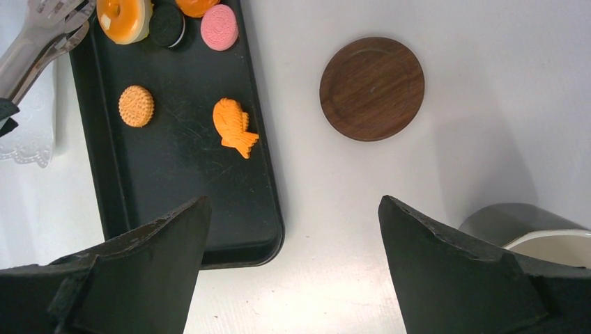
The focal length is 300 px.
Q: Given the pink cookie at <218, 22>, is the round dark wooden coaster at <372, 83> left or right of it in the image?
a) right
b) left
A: a) right
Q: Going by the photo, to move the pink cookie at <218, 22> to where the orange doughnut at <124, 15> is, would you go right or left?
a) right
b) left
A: b) left
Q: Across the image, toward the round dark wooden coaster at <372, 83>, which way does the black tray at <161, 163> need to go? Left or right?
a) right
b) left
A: a) right
